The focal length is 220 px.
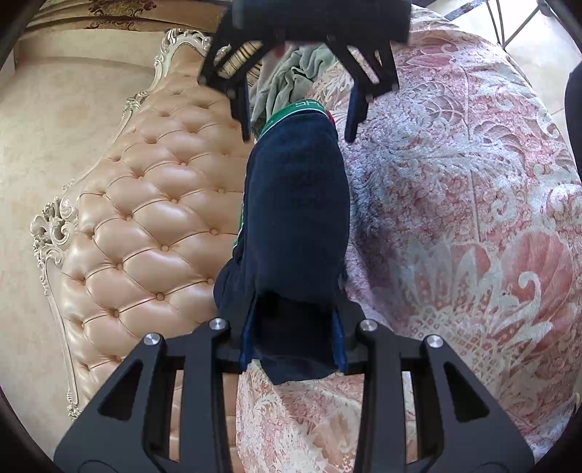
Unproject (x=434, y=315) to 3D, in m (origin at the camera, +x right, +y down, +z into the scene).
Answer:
(0.078, 0.043, 0.099)

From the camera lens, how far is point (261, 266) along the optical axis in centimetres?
10.4

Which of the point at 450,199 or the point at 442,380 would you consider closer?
the point at 442,380

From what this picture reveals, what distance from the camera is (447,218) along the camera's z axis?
0.104 m

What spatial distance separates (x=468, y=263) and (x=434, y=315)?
34 millimetres

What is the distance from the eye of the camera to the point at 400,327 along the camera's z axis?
4.56 inches

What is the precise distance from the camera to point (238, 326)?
0.259 feet

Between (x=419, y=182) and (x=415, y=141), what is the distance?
0.031 meters

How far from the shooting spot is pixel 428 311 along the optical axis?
0.103 m

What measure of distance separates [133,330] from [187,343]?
1.681 ft

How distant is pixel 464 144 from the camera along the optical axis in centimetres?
9.7

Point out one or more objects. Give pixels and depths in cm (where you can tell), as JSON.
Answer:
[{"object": "green band", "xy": [297, 108]}, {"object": "sofa seat", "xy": [454, 218], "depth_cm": 10.1}, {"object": "navy garment", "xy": [297, 218]}, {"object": "grey cloth", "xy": [291, 78]}, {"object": "tufted backrest", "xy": [152, 218]}]

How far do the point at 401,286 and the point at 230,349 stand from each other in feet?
0.341

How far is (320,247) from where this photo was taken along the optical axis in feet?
0.345

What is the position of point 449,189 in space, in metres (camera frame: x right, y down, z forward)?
(0.092, -0.027, 0.105)

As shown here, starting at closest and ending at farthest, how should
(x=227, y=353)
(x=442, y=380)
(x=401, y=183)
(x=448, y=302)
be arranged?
(x=442, y=380), (x=227, y=353), (x=448, y=302), (x=401, y=183)

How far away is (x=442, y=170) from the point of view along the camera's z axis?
0.358ft

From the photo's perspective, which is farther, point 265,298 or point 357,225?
point 357,225
